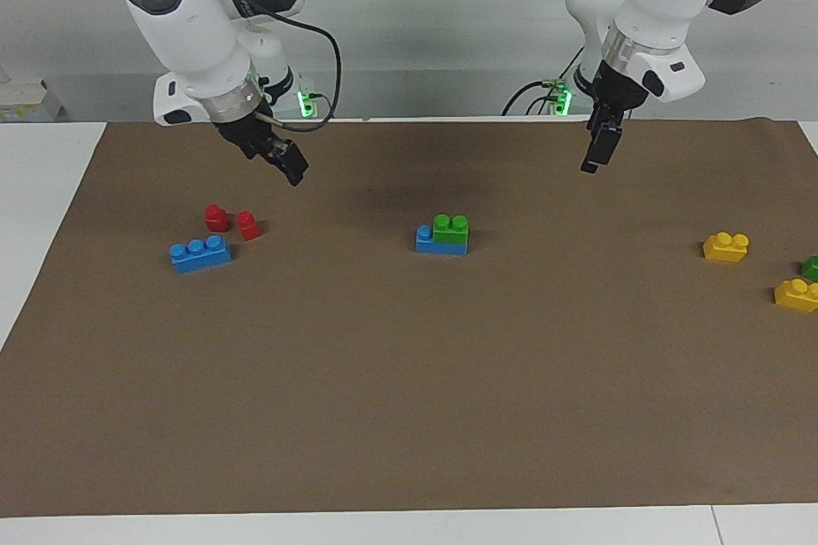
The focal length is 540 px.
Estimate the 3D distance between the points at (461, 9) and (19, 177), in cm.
125.5
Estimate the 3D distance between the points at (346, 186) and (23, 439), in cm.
67.2
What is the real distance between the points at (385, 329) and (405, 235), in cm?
20.0
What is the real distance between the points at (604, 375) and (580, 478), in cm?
17.1
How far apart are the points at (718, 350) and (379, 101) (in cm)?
145.6
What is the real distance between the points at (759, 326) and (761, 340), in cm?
2.8
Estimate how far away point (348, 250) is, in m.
1.040
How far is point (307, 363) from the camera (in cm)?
90.7
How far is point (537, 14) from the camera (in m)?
1.749
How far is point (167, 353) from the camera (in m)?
0.915
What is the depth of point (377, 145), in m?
1.202
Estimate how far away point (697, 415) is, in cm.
86.4
